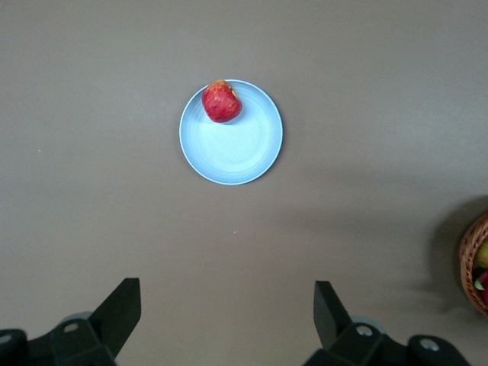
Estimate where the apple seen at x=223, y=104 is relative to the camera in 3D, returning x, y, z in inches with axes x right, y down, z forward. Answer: (-1.6, -5.5, 20.0)
